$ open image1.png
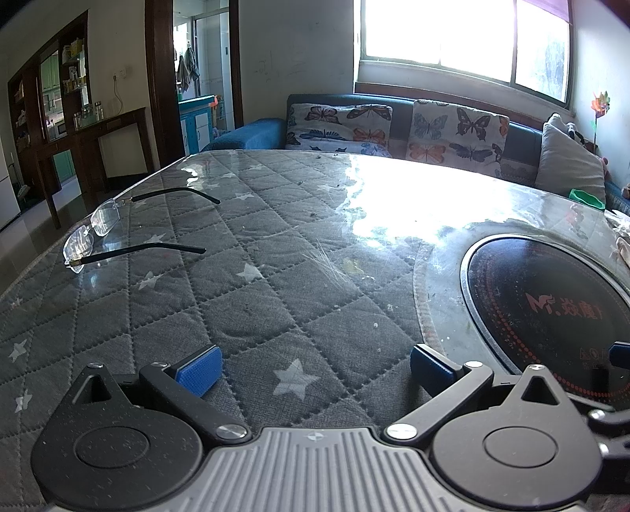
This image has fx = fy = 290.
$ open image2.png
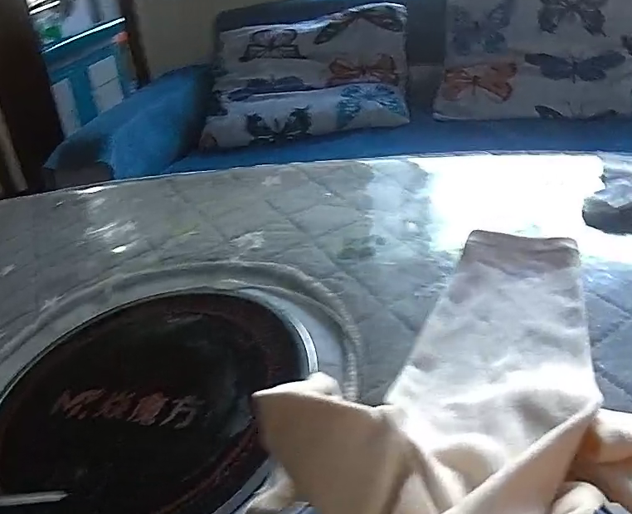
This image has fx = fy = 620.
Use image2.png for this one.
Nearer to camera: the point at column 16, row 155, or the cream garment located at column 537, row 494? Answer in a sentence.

The cream garment located at column 537, row 494 is closer to the camera.

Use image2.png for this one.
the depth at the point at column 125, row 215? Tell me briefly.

Around 61.2 centimeters.

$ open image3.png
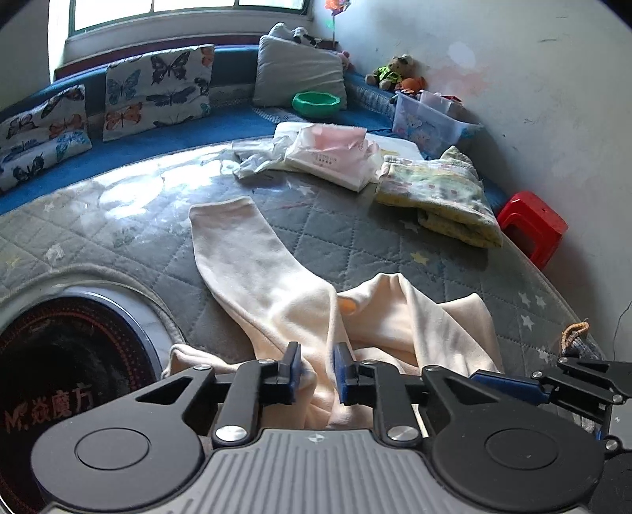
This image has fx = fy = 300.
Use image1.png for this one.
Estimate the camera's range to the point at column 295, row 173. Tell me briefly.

Around 40.3 centimeters.

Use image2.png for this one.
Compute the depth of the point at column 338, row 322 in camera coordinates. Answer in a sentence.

The camera is 37.2 centimeters from the point at column 338, row 322.

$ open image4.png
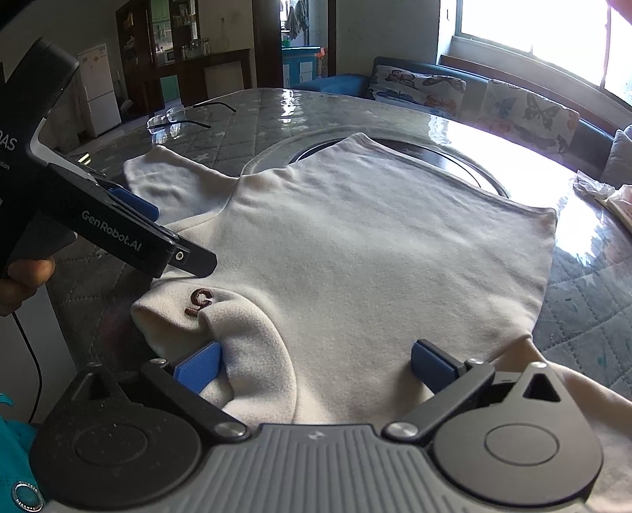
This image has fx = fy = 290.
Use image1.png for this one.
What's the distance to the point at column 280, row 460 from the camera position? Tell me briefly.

Depth: 5.0 centimeters.

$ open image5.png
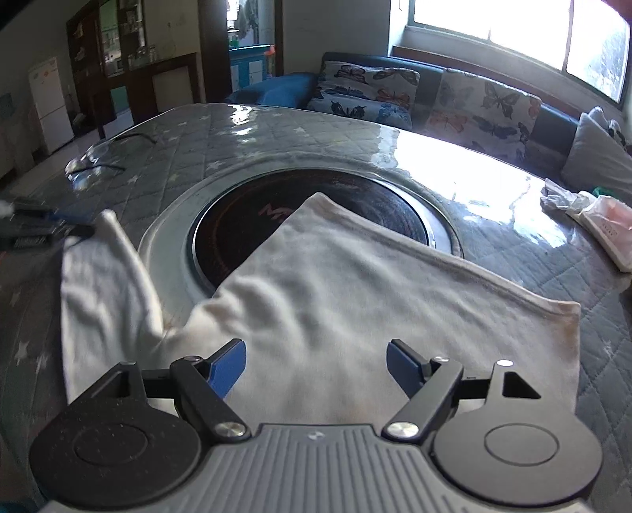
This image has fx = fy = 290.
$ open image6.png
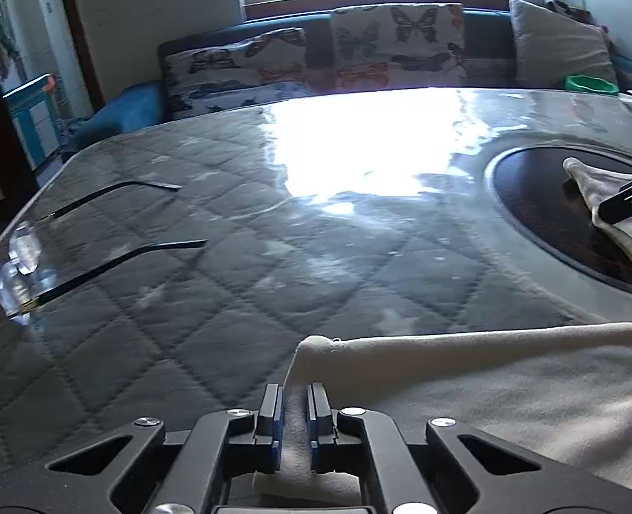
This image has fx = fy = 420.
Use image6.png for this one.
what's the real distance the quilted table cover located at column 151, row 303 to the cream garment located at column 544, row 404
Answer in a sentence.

That's roughly 21.8 centimeters.

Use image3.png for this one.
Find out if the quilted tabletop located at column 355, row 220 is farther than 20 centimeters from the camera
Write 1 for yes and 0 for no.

1

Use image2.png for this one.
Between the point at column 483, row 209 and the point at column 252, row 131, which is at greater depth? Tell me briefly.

The point at column 252, row 131.

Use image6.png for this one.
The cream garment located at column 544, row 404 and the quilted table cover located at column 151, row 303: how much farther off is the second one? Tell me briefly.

9.1 centimeters, approximately.

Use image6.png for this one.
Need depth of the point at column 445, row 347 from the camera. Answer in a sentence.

That's 16.7 centimeters.

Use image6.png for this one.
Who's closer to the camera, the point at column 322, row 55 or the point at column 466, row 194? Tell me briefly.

The point at column 466, row 194, it seems.

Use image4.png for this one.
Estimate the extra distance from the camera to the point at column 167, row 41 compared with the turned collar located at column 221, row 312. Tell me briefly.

Something like 275.5 centimeters.

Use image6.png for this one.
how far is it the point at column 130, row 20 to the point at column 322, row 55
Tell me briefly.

Approximately 92.5 centimeters.

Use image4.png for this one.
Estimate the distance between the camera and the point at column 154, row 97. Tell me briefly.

Close to 300.4 centimeters.

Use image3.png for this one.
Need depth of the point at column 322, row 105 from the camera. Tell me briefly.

Around 131.9 centimeters.

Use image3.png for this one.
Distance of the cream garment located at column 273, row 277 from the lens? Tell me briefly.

About 25.8 centimeters.

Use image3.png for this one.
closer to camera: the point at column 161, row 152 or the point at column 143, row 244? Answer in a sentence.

The point at column 143, row 244 sits closer.

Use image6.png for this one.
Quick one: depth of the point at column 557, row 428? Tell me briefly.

Roughly 13.4 centimeters.

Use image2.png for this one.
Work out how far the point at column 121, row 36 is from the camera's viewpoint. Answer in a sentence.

That's 356.5 centimeters.

